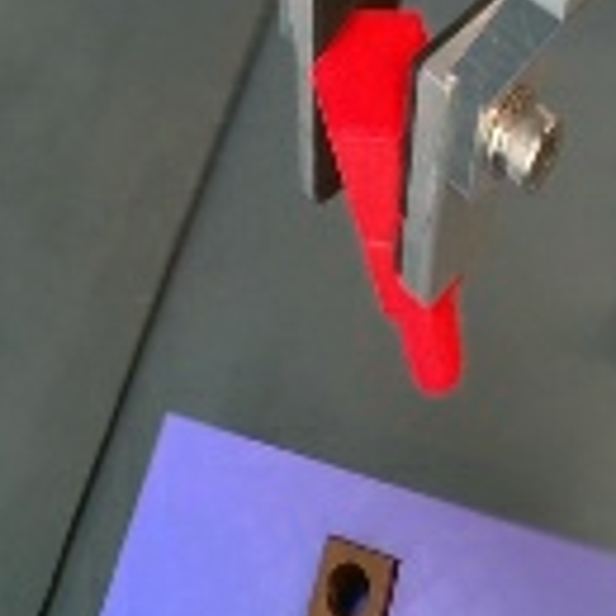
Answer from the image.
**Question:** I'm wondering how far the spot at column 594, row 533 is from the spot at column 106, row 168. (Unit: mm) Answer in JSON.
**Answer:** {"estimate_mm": 321}

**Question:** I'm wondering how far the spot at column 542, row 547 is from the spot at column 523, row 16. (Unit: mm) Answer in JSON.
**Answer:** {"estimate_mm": 228}

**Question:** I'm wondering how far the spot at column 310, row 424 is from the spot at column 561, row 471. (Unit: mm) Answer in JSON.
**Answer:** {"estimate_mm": 135}

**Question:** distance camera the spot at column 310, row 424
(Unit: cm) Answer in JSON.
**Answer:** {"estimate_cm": 41.2}

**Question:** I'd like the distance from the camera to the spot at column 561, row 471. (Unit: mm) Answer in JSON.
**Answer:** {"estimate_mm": 360}

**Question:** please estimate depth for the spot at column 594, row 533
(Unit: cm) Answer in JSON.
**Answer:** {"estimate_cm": 34.4}

